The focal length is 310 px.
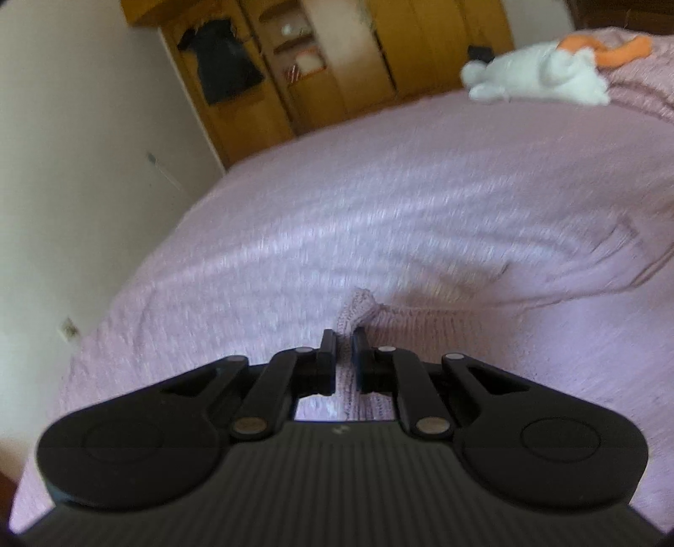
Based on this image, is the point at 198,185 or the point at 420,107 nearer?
the point at 420,107

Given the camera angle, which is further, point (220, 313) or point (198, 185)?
point (198, 185)

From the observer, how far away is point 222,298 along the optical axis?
399 mm

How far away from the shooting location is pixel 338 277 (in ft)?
1.148

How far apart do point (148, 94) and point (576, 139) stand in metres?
2.994

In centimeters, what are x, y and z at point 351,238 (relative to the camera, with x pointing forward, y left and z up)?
(40.8, -1.4, 2.7)

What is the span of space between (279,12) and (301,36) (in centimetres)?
38.9

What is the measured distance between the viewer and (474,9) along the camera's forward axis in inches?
72.43

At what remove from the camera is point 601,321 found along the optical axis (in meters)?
0.176

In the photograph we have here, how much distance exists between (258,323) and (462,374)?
27.9 cm

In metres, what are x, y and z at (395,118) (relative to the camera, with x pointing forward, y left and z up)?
(1.022, -0.195, 0.498)

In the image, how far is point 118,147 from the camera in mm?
1719

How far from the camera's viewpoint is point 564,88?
0.618 meters

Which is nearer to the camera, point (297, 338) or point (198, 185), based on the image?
point (297, 338)

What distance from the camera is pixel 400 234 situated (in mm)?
377

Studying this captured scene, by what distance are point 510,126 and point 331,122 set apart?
2242mm

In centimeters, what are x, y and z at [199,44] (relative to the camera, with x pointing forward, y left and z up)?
(229.5, 137.5, 210.1)

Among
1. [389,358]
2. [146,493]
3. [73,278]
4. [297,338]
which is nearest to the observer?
[146,493]

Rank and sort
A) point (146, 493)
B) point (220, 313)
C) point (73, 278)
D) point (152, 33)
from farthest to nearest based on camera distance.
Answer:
point (152, 33) → point (73, 278) → point (220, 313) → point (146, 493)

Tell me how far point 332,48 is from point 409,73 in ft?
2.153

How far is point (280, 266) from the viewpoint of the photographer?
413mm

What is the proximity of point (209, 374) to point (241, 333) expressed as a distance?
253mm

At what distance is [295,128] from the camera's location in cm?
291.2
